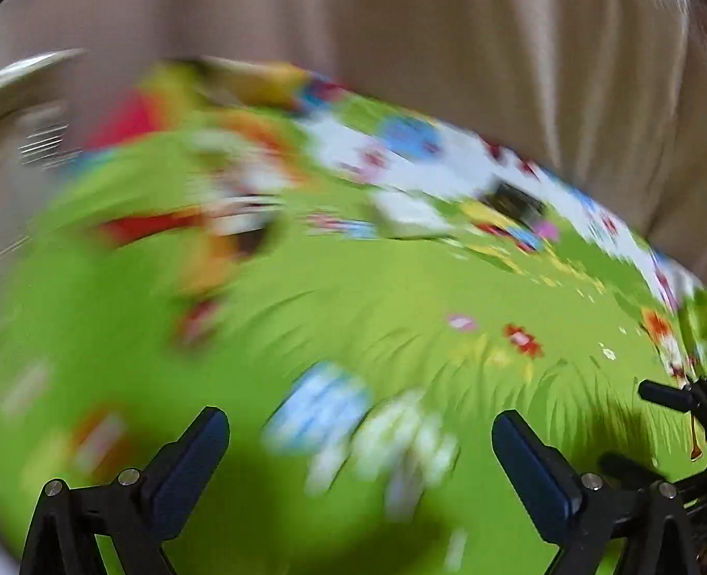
If you measured from the camera, would the point at column 191, row 395 or the point at column 437, row 387 be closer?
The point at column 191, row 395.
What's the depth to the point at column 389, row 362? (Unit: cm) Round it.
19 cm.
From the camera, how far is the point at column 387, row 499? (Unit: cm) Round it.
13 cm.
Depth reading at the point at column 348, row 233? (Unit: cm) Round it.
28 cm.
Work out how far the point at column 335, row 71 is from the camera's viewpoint. (Unit: cm) Round it.
44 cm.
How far away from the viewer does the point at column 447, row 98 sit? (Unit: cm) Round it.
42 cm.
